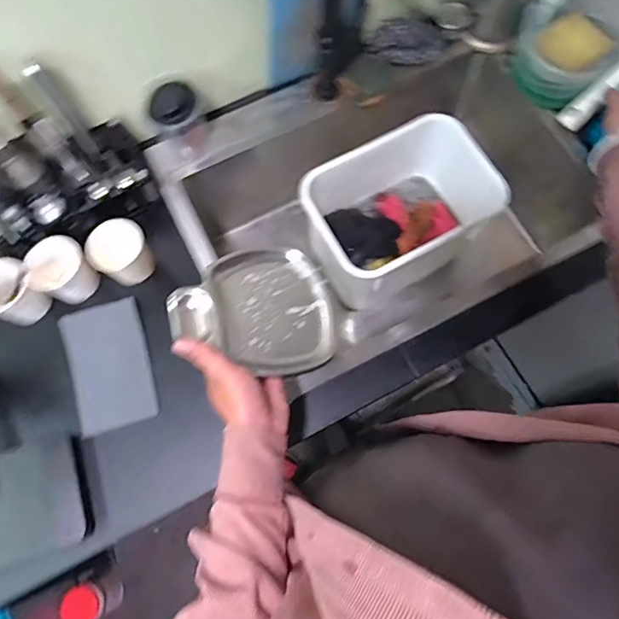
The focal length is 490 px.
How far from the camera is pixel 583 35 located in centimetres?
70.9

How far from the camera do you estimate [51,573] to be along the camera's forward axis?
23.18 inches

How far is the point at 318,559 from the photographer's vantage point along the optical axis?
31.6 cm

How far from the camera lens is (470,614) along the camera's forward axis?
0.19 metres

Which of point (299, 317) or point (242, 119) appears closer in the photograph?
point (299, 317)

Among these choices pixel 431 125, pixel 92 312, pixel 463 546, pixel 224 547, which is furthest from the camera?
pixel 431 125

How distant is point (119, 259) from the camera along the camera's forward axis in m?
0.64

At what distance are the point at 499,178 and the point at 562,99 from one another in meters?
0.16

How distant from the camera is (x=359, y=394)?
2.128 feet

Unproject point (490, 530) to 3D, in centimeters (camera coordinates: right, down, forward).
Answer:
(9.5, 11.6, 25.7)

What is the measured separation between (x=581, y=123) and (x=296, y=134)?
47.1 centimetres

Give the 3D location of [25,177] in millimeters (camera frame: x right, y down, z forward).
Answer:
(-361, -168, 618)

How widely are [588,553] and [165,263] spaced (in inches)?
24.96

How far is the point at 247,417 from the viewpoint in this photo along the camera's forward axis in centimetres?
47.6

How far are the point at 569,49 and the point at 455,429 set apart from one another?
1.978 feet

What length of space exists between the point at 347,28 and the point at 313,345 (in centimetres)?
47.8

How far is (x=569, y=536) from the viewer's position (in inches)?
8.86

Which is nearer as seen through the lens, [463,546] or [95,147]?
[463,546]

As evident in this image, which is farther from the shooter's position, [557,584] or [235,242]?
[235,242]

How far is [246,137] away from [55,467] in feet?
1.82

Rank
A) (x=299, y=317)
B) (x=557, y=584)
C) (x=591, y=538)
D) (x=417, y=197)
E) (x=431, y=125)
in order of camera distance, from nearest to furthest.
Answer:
1. (x=557, y=584)
2. (x=591, y=538)
3. (x=299, y=317)
4. (x=431, y=125)
5. (x=417, y=197)

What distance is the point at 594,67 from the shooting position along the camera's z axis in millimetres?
725

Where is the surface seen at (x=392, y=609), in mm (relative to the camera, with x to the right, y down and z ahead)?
(38, 139, 228)
